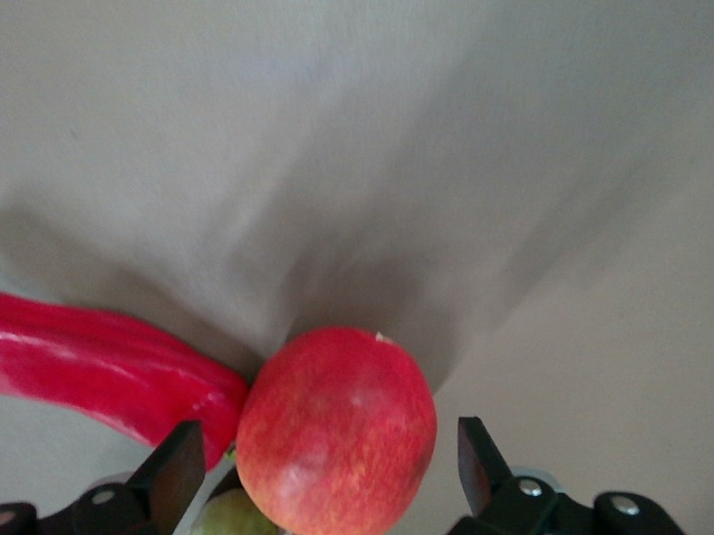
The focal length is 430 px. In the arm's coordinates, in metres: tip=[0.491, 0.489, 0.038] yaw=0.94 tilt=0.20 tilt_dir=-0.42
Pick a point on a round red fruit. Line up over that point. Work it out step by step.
Round red fruit: at (335, 429)
Going straight down, the gripper lands at: (331, 426)
Gap right in the image ≈ 0.002 m
Gap up in the image ≈ 0.019 m
Image right, in the arm's axes = (cos(yaw), sin(yaw)) = (cos(0.94), sin(0.94)) = (0.590, 0.808)
Image up, in the arm's axes = (-sin(yaw), cos(yaw)) = (-0.808, 0.590)
Move = gap right × image right + gap up × image up = 0.002 × (0.590, 0.808) + 0.019 × (-0.808, 0.590) = (-0.014, 0.013) m
Target = tip + move = (0.491, 0.489) + (-0.014, 0.013) = (0.477, 0.502) m
Distance to move = √((-0.014)² + 0.013²) = 0.019 m
Lined up before moving (within 0.02 m)? 0.019 < 0.02, so yes
